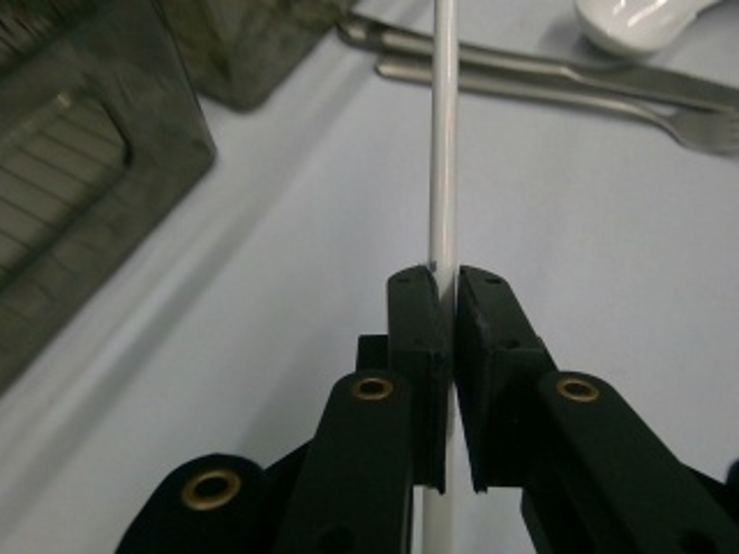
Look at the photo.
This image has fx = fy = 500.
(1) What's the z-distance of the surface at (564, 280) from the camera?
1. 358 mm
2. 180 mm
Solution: 2. 180 mm
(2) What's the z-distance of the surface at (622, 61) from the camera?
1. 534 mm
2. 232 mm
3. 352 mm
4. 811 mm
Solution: 2. 232 mm
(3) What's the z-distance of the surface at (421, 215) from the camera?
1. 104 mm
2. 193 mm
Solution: 2. 193 mm
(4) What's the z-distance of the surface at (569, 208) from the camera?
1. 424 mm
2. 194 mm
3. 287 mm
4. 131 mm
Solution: 2. 194 mm
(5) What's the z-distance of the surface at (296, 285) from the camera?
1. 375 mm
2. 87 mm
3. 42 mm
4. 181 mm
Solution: 4. 181 mm
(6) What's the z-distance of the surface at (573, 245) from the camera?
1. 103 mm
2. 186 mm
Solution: 2. 186 mm
